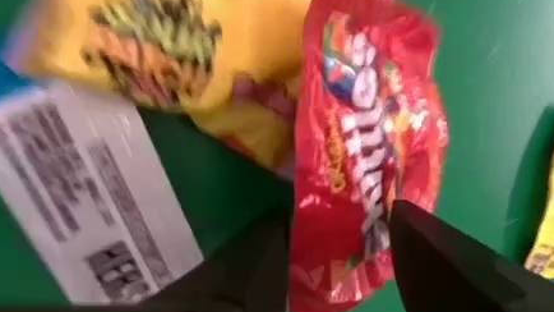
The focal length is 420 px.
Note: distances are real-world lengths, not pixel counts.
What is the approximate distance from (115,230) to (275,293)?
0.038 meters

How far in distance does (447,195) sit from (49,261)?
0.120 metres

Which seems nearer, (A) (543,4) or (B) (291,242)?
(B) (291,242)

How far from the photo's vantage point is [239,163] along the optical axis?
108 mm

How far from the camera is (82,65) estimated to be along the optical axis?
3.00 inches

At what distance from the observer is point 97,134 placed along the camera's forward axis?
0.276 ft

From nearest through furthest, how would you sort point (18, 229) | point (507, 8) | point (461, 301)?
point (461, 301), point (18, 229), point (507, 8)

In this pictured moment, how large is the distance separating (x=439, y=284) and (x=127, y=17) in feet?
0.252

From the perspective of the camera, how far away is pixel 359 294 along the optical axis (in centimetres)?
9.7

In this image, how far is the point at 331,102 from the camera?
0.271 feet

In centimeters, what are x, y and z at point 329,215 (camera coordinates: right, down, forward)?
(1.1, 1.2, 8.6)

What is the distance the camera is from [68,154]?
0.084m

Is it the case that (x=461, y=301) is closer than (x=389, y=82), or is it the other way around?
(x=461, y=301)

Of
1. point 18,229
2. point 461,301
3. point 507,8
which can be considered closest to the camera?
point 461,301

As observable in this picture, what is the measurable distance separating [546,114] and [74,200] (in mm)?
165

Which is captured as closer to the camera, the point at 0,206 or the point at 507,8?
the point at 0,206

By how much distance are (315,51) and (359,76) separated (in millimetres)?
11

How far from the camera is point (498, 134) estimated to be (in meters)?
0.146

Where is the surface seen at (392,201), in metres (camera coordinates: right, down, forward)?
(0.027, 0.010, 0.095)

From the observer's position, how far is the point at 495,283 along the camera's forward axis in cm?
6.1

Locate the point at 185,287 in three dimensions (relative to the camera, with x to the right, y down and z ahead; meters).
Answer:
(-0.014, 0.020, 0.064)

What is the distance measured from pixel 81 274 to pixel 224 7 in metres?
0.063

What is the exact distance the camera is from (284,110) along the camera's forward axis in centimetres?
10.2
